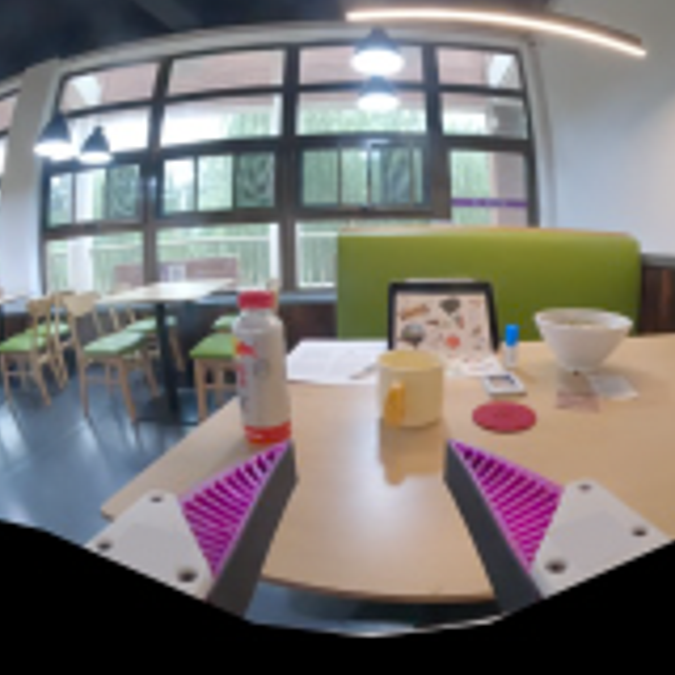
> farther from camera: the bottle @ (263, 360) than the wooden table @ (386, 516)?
yes
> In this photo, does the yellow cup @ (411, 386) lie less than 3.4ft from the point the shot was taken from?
yes
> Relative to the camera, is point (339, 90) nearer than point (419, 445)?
no
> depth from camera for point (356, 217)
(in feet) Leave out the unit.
10.3
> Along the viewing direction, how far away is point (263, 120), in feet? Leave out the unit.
9.6
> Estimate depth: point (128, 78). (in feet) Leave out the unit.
8.5
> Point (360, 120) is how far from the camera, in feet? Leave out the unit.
9.5
